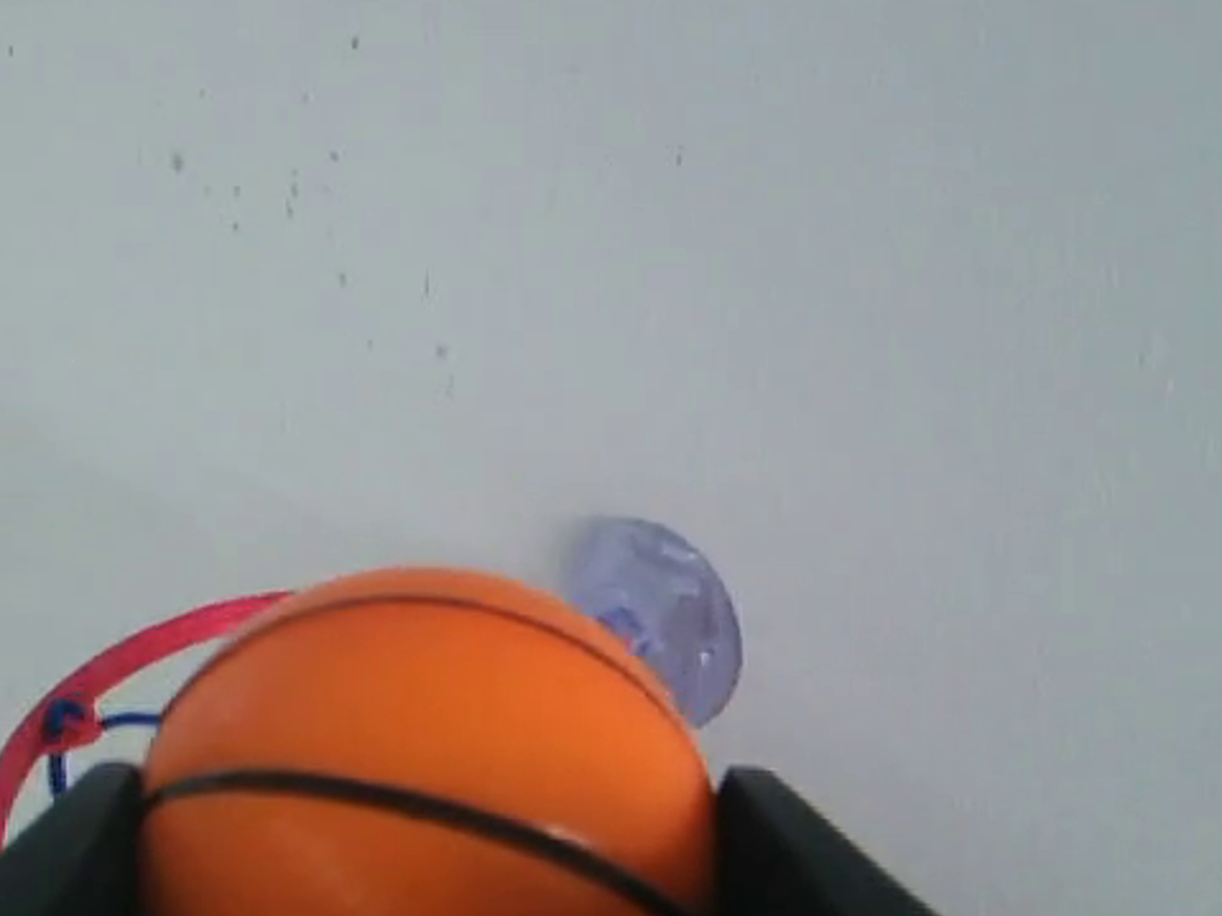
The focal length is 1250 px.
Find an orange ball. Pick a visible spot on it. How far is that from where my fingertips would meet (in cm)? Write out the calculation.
Where the fingertips would meet: at (431, 857), depth ≈ 12.0 cm
Orange ball: at (427, 835), depth ≈ 9.5 cm
Forward = object depth - fingertip depth = 9.5 - 12.0 = -2.5 cm
Right of the fingertips ≈ 0.0 cm
Down from the fingertips ≈ -0.8 cm
Straight-line distance = sqrt(forward^2 + right^2 + down^2) = sqrt((-2.5)^2 + 0.0^2 + (-0.8)^2) = 2.6 cm
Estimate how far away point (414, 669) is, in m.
0.102
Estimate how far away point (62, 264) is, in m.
0.361
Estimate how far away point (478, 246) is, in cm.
25.4
